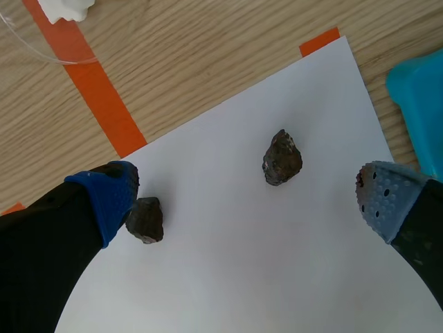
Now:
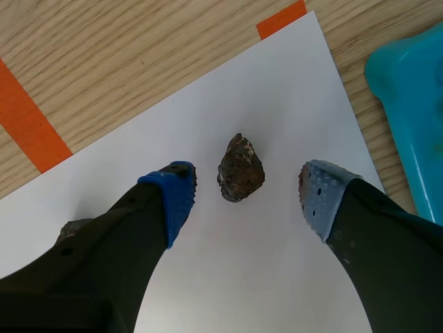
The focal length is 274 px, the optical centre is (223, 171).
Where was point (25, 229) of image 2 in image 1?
hidden
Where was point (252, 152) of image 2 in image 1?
[293, 144]
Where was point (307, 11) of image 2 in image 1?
[340, 35]
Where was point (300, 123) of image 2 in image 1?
[332, 124]
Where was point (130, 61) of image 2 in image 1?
[199, 72]
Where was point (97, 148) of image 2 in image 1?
[167, 140]
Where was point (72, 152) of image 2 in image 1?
[147, 142]
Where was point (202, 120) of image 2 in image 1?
[252, 119]
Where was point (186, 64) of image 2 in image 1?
[242, 75]
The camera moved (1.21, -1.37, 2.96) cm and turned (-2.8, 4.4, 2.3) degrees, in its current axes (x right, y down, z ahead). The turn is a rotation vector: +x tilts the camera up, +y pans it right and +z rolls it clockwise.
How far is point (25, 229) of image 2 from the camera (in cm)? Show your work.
Same point in image 1: hidden, so can't triangulate
Depth by eye ≈ 13.8 cm
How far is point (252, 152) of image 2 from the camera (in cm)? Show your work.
Same point in image 1: (293, 144)
Lens distortion: small
Without the rotation = (293, 144) rotated by (2.8, -4.4, -2.3) degrees = (270, 129)
Shift in y = 129 - 152 = -23 px
Pixels from centre = 129 - 171 = -42 px
Depth = (focal length · move down - pixels from centre · move ahead) / shift = (274 · (-1.37) - (-42) · 2.96) / (-23) = (-375.38 - (-124.32)) / (-23) = -251.06 / (-23) = 10.9 cm
